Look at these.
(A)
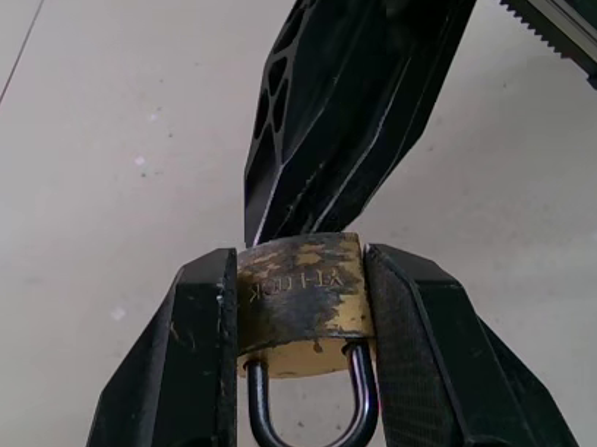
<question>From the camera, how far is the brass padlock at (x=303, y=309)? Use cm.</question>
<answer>8.9 cm</answer>
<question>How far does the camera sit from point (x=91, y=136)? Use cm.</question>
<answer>30.7 cm</answer>
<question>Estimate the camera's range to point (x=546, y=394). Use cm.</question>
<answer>6.6 cm</answer>
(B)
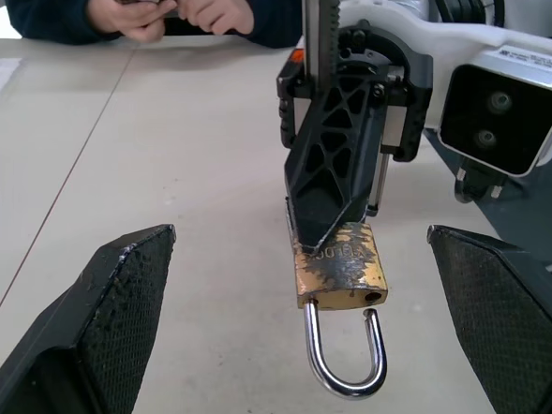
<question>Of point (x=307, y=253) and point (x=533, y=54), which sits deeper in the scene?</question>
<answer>point (x=533, y=54)</answer>
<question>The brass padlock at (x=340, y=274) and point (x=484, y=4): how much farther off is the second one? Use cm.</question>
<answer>14.3 cm</answer>
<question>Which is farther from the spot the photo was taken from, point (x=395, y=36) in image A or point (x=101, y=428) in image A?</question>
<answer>point (x=395, y=36) in image A</answer>
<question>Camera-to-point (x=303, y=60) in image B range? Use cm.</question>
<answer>15.1 cm</answer>
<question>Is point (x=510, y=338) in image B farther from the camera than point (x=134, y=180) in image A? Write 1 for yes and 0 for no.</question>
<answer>0</answer>
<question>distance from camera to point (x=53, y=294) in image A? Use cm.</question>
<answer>23.7 cm</answer>
